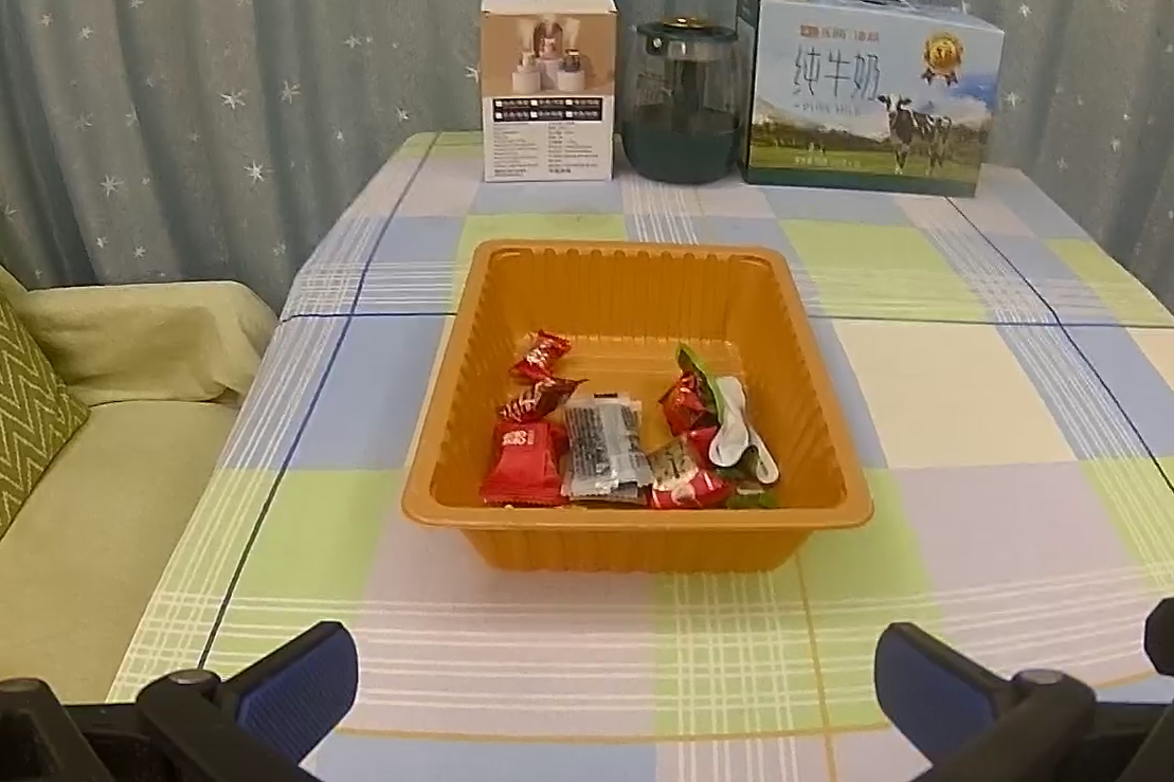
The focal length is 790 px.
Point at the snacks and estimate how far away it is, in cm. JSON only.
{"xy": [629, 441], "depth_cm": 44.2}
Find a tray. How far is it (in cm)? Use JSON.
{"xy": [639, 272], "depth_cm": 54.4}
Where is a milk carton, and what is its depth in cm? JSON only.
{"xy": [867, 87], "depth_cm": 73.5}
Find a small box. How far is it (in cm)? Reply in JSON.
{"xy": [546, 87], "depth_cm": 72.9}
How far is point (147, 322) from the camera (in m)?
0.968
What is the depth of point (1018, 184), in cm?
86.8
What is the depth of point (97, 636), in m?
0.714
